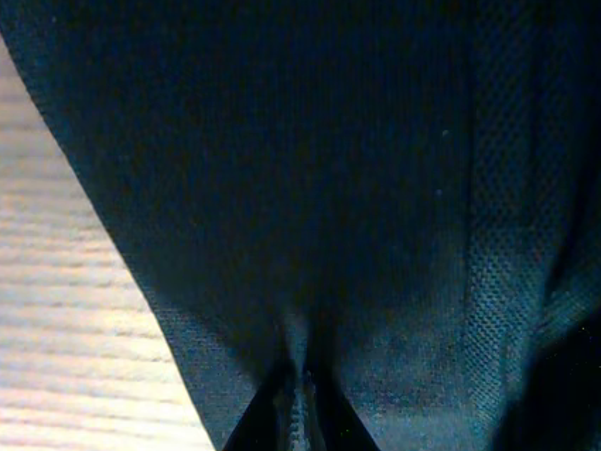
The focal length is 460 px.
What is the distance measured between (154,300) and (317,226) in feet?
0.119

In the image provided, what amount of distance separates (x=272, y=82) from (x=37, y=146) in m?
0.039

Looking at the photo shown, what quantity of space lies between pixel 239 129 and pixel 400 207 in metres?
0.028

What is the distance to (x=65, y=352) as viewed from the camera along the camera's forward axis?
0.098 m

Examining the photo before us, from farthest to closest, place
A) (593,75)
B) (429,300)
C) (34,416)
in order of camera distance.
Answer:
(34,416), (429,300), (593,75)

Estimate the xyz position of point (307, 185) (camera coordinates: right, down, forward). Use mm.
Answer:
(1, -6, 73)

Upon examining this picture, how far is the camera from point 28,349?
0.099 meters

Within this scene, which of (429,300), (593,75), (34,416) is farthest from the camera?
(34,416)

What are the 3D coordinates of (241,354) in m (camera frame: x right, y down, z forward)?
(-0.012, 0.026, 0.093)

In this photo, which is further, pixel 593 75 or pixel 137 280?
pixel 137 280

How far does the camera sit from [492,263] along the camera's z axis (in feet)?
0.248

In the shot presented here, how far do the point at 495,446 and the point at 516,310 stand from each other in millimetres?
37

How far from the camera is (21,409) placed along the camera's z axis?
113 mm

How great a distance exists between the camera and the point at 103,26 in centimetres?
6.1

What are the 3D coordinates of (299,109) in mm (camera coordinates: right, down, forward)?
(0, -17, 66)

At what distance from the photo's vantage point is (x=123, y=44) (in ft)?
0.204

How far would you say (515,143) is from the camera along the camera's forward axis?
66 millimetres

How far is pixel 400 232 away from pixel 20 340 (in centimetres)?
8.3

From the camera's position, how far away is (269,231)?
78 millimetres

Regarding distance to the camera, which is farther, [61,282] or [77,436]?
[77,436]

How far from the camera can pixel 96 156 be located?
2.86 inches

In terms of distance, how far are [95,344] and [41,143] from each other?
0.045 m

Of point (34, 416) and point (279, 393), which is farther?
point (34, 416)
